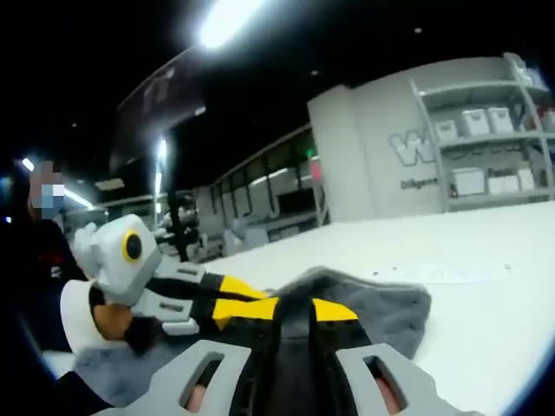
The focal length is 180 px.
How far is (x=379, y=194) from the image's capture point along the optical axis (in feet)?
7.443

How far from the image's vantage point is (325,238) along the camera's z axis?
2.207 ft

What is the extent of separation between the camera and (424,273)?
0.226 m

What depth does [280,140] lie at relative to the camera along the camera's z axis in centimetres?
399.6

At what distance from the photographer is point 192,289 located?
159mm

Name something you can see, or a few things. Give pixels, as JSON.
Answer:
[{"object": "towel", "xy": [381, 308]}]

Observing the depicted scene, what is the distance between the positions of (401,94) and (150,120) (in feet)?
9.386

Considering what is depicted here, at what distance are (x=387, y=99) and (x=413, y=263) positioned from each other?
2722 millimetres

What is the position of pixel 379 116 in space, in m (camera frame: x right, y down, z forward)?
(1.278, -1.389, 2.101)

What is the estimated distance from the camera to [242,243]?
94.78 inches

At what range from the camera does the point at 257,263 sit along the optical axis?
20.04 inches

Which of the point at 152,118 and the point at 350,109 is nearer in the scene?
the point at 152,118

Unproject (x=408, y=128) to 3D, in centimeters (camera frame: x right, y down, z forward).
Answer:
(158.2, -114.5, 187.0)

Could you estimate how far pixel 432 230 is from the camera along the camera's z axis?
0.428 meters

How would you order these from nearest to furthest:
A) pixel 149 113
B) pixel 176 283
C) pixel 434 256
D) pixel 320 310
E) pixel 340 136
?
pixel 320 310
pixel 176 283
pixel 434 256
pixel 149 113
pixel 340 136

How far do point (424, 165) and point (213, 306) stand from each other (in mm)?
2531

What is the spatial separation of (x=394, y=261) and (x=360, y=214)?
232.3 cm

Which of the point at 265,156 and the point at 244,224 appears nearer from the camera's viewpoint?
the point at 244,224
